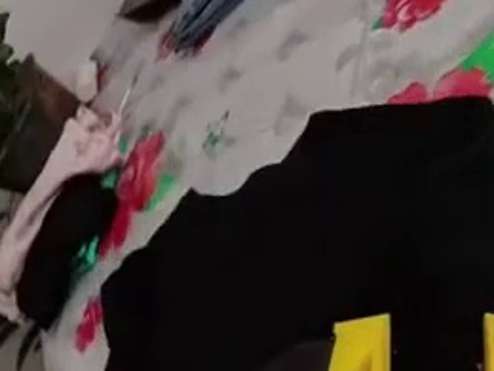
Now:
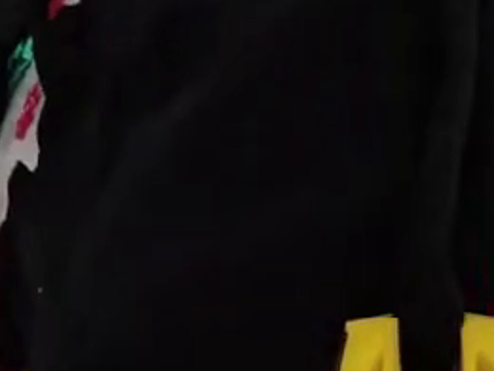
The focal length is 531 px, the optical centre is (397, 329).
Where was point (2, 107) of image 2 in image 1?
[62, 300]
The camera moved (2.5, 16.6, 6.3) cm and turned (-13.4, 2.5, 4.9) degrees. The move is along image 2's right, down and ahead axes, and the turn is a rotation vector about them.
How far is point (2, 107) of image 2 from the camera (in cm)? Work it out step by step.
Match in image 1: (62, 300)
Lens distortion: too large to triangulate
Depth ≈ 61.8 cm
